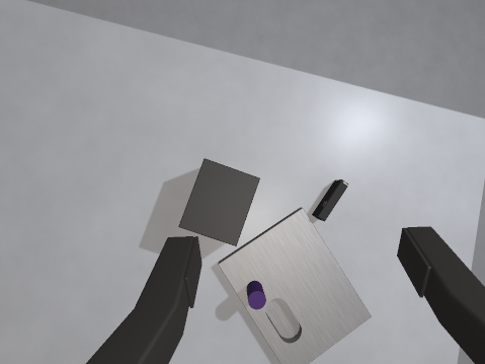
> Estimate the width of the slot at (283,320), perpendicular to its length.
About 2.6 centimeters.
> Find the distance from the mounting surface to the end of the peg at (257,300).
About 4.0 centimeters.
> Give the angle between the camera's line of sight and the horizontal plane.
About 87 degrees.
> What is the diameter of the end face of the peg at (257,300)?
About 1.8 centimeters.
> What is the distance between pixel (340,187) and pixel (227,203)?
About 13.5 centimeters.
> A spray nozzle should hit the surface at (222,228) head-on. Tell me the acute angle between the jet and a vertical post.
About 0 degrees.
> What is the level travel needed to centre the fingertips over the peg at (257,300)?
About 9.1 centimeters.
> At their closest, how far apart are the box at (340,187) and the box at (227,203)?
About 7.8 centimeters.
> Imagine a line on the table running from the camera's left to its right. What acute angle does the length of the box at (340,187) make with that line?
About 55 degrees.
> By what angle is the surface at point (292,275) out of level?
About 0 degrees.
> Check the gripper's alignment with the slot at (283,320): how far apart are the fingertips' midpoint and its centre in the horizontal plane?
About 13.2 centimeters.
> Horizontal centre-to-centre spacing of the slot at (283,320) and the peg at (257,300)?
About 4.9 centimeters.
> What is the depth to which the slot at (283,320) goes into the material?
About 1.3 centimeters.
